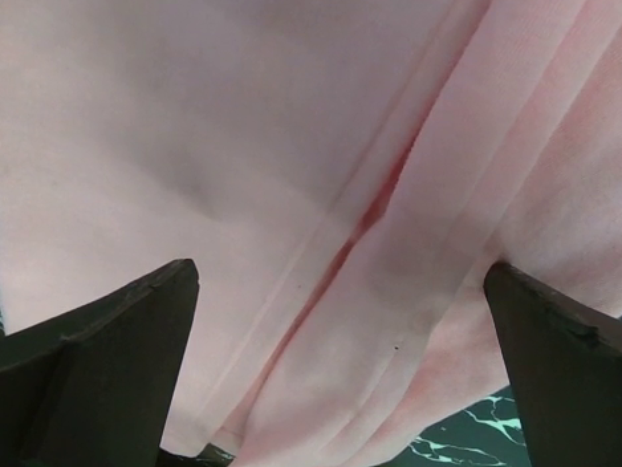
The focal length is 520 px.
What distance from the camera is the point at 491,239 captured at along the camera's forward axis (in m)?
0.132

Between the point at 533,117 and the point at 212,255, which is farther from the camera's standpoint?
the point at 212,255

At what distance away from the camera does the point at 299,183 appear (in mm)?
148

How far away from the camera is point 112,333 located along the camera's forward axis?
0.100 metres

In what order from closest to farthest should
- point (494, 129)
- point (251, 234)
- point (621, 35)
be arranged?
point (621, 35)
point (494, 129)
point (251, 234)

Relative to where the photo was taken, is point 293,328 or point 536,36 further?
point 293,328

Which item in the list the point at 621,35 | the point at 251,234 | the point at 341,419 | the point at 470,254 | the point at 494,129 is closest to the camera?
the point at 621,35

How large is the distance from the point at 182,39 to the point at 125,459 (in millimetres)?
95

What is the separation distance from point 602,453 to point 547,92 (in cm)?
6.9

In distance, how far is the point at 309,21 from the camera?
0.373 feet

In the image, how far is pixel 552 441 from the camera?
4.08 inches

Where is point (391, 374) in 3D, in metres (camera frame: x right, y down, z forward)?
(0.027, 0.047, 0.171)

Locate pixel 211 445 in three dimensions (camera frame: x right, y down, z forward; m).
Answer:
(-0.060, 0.128, 0.323)

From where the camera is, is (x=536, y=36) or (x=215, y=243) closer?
(x=536, y=36)

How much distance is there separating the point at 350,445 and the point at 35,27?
174 mm

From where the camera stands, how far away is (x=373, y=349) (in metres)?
0.169

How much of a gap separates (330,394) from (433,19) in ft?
0.448

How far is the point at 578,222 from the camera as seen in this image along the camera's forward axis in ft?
0.399

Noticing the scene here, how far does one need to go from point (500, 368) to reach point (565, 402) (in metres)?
0.069

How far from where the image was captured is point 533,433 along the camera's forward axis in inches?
4.52

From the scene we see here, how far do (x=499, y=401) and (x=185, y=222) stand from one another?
0.133 metres

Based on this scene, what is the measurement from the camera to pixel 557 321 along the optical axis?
0.100 meters

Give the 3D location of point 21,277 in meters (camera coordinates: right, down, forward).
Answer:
(-0.130, 0.020, 0.242)
